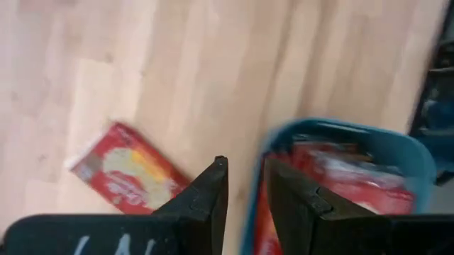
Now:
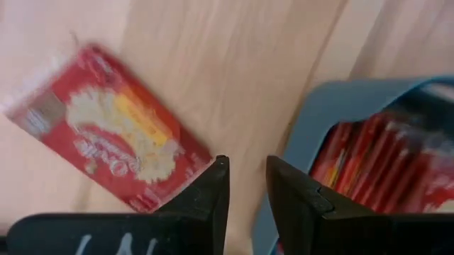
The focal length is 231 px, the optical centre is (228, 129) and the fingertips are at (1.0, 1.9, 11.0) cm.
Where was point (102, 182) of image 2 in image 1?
[123, 209]
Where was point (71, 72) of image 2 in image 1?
[105, 139]
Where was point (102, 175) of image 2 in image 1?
[124, 204]
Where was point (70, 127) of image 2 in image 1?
[105, 174]
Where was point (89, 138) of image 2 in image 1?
[116, 180]
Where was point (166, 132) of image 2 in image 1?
[163, 173]
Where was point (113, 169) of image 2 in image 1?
[130, 200]
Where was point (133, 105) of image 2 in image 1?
[143, 157]
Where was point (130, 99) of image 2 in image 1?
[141, 154]
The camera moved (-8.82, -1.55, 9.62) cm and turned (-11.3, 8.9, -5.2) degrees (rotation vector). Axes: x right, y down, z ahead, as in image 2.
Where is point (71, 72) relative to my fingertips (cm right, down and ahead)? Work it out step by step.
In image 1: (105, 139)
Lens distortion: small
Without the rotation = (105, 139) rotated by (11.3, -8.9, 5.2) degrees = (53, 77)
Shift in x = 53 - 71 = -18 px
Pixels from centre = 53 - 228 = -175 px
Depth = (focal length * move right - pixels from centre * move ahead) / shift = (231 * (-8.82) - (-175) * 9.62) / (-18) = (-2037.42 - (-1683.5)) / (-18) = -353.92 / (-18) = 19.7 cm
Right of the camera: about -13.7 cm
Down from the camera: about -4.9 cm
Offset = (right, down, depth) - fingertips = (-13.7, -4.9, 19.7) - (1.0, 1.9, 11.0) = (-14.7, -6.8, 8.7) cm
If I closed now, would that point be between the fingertips? no
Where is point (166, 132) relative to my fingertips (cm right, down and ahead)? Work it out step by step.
In image 1: (163, 173)
Lens distortion: small
Without the rotation = (163, 173) rotated by (11.3, -8.9, 5.2) degrees = (122, 120)
Shift in x = 122 - 166 = -44 px
Pixels from centre = 122 - 228 = -106 px
Depth = (focal length * move right - pixels from centre * move ahead) / shift = (231 * (-8.82) - (-106) * 9.62) / (-44) = (-2037.42 - (-1019.72)) / (-44) = -1017.7 / (-44) = 23.1 cm
Right of the camera = (x - centre x) * depth / focal length = (166 - 228) * 23.1 / 231 = -6.2 cm
Down from the camera = (y - centre y) * depth / focal length = (132 - 129) * 23.1 / 231 = 0.3 cm
Offset = (right, down, depth) - fingertips = (-6.2, 0.3, 23.1) - (1.0, 1.9, 11.0) = (-7.2, -1.6, 12.1) cm
If I closed now, would that point be between the fingertips? no
